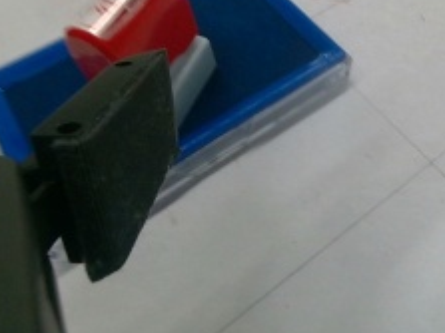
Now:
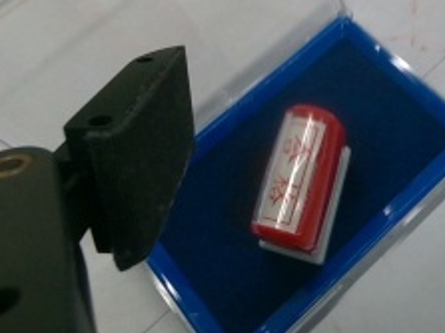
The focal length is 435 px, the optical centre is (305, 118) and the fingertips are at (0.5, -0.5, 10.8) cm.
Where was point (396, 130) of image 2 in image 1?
[266, 44]
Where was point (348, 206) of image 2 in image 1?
[205, 99]
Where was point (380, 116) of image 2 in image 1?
[254, 33]
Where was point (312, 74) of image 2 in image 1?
out of view
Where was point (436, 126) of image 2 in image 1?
[304, 44]
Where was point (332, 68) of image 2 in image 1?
out of view
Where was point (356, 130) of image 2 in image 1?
[228, 42]
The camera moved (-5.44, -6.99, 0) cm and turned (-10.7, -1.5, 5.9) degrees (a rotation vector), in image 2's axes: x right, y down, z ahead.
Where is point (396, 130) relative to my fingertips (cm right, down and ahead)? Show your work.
Match in image 1: (266, 44)
Lens distortion: small
Corrected for the turn = (266, 44) rotated by (10.7, 1.5, -5.9) degrees = (264, -39)
Disparity in y = -39 - 130 = -169 px
Pixels from centre = -39 - 118 = -157 px
Depth = (focal length * move down - pixels from centre * move ahead) / disparity = (435 * (-6.99) - (-157) * 0) / (-169) = (-3040.65 - 0) / (-169) = -3040.65 / (-169) = 18.0 cm
Right of the camera = (x - centre x) * depth / focal length = (396 - 305) * 18.0 / 435 = 3.8 cm
Down from the camera = (y - centre y) * depth / focal length = (130 - 118) * 18.0 / 435 = 0.5 cm
Offset = (right, down, depth) - fingertips = (3.8, 0.5, 18.0) - (0.5, -0.5, 10.8) = (3.3, 1.0, 7.2) cm
Between the fingers? no
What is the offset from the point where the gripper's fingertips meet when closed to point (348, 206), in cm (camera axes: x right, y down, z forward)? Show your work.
Match in image 1: (205, 99)
Lens distortion: small
Corrected for the turn = (205, 99) rotated by (10.7, 1.5, -5.9) degrees = (209, 27)
Disparity in y = 27 - 206 = -179 px
Pixels from centre = 27 - 118 = -91 px
Depth = (focal length * move down - pixels from centre * move ahead) / disparity = (435 * (-6.99) - (-91) * 0) / (-179) = (-3040.65 - 0) / (-179) = -3040.65 / (-179) = 17.0 cm
Right of the camera = (x - centre x) * depth / focal length = (348 - 305) * 17.0 / 435 = 1.7 cm
Down from the camera = (y - centre y) * depth / focal length = (206 - 118) * 17.0 / 435 = 3.4 cm
Offset = (right, down, depth) - fingertips = (1.7, 3.4, 17.0) - (0.5, -0.5, 10.8) = (1.2, 3.9, 6.2) cm
Between the fingers? no
